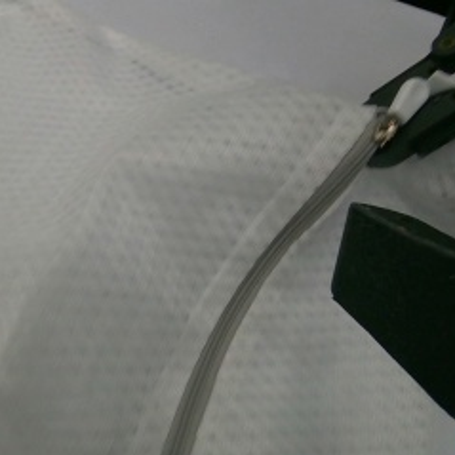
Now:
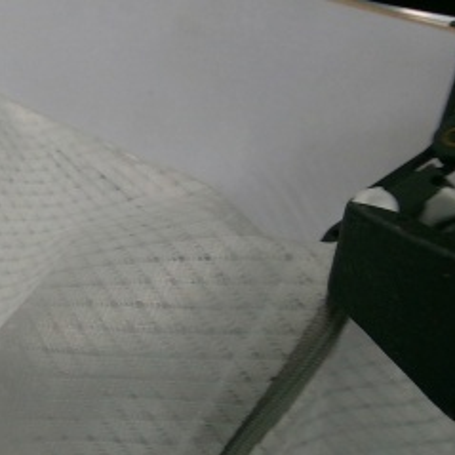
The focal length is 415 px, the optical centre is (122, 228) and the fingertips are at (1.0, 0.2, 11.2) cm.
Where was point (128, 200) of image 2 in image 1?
[189, 95]
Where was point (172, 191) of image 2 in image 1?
[226, 83]
